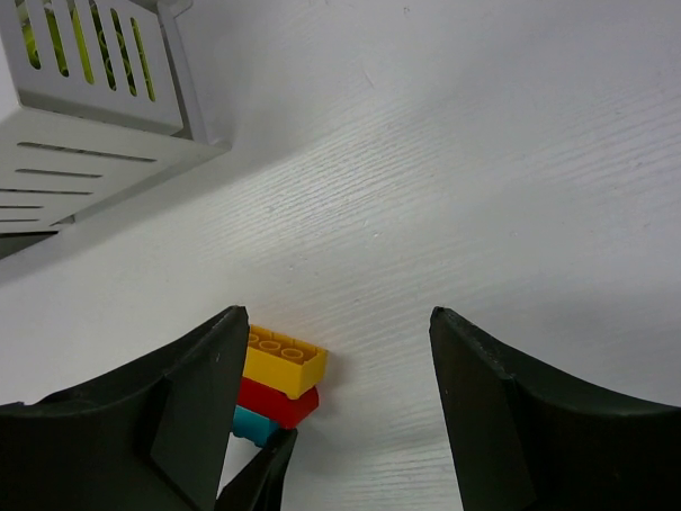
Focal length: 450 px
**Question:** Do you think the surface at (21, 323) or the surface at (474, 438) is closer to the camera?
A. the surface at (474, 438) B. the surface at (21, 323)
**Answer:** A

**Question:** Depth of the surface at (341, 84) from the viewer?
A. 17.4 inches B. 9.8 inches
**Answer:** B

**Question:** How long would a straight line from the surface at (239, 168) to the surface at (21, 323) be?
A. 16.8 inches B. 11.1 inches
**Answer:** B

